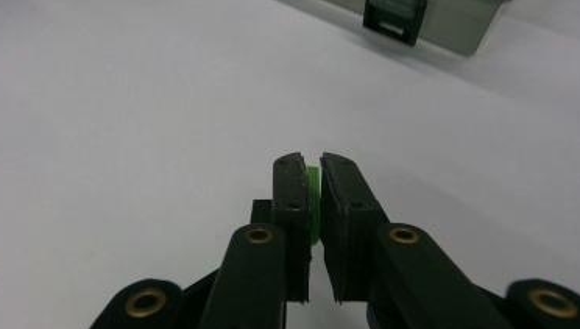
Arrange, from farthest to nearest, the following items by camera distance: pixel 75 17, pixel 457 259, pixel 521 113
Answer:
pixel 75 17 > pixel 521 113 > pixel 457 259

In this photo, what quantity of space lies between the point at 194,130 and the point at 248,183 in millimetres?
39

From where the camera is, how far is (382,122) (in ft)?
0.481

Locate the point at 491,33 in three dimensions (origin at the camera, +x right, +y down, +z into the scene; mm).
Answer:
(96, -62, 161)

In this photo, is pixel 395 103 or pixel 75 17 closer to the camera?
pixel 395 103

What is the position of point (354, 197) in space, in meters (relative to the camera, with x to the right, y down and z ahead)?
(0.015, 0.007, 0.078)

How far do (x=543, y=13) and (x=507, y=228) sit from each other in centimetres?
11.4

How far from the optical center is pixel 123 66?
181 millimetres

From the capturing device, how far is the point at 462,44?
0.151m

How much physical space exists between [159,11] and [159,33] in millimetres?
19

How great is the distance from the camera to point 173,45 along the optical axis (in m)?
0.184

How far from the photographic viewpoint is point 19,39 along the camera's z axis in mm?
203

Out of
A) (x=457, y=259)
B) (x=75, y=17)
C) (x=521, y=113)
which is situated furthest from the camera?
(x=75, y=17)

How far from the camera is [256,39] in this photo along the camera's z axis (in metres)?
0.178

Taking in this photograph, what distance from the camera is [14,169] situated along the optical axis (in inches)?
6.24

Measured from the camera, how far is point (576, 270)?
11.2 centimetres

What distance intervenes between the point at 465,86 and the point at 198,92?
0.123m

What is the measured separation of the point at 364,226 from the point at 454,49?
12.0 cm

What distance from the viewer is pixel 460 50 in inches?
6.06

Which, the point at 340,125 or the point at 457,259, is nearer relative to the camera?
the point at 457,259

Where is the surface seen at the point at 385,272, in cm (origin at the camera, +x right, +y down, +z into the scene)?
(1.8, 2.0, 6.4)

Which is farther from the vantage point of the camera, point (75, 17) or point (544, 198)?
point (75, 17)
